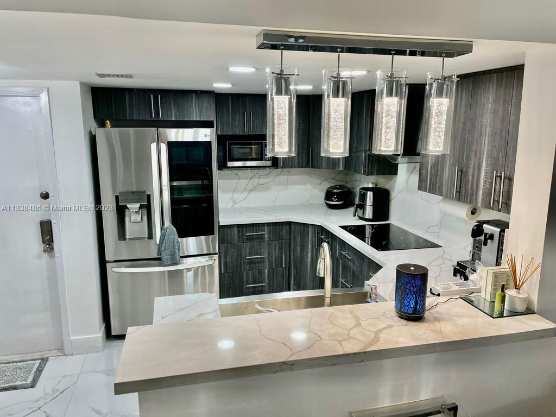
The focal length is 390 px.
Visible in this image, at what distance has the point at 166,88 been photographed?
3.40 meters

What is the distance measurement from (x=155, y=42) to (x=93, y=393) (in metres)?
2.43

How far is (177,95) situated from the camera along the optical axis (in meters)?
3.51

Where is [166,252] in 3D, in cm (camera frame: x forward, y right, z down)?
(339, -96, 38)

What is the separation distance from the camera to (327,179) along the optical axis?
4727mm

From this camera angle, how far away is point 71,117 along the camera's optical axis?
301cm

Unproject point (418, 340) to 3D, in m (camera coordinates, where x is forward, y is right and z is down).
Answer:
(1.42, 0.51, 0.48)

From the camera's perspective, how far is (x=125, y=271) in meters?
3.35

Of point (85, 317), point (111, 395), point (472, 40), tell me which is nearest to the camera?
point (472, 40)

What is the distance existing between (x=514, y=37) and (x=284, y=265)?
3182 millimetres

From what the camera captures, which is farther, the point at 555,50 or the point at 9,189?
the point at 9,189

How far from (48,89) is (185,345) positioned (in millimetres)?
2478

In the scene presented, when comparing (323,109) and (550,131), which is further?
(550,131)

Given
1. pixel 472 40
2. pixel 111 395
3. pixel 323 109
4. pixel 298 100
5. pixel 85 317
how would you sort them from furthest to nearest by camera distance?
1. pixel 298 100
2. pixel 85 317
3. pixel 111 395
4. pixel 472 40
5. pixel 323 109

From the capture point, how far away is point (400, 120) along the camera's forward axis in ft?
4.29

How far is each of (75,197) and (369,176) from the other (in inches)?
113

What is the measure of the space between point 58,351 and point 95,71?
2.31 m

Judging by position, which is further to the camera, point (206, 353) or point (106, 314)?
point (106, 314)

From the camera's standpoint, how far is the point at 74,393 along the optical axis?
2.77 metres

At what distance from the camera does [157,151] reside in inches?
129

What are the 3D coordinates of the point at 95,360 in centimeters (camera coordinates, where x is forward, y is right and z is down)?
(318, -148, 123)

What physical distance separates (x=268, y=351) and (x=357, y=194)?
3.41m

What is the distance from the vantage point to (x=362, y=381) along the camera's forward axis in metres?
1.46
